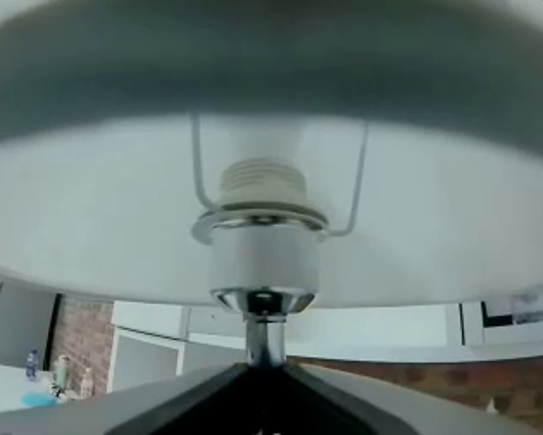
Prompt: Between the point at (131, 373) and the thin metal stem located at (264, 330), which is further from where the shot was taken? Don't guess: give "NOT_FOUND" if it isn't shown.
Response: point at (131, 373)

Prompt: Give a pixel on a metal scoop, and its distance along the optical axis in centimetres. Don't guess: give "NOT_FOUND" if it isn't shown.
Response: NOT_FOUND

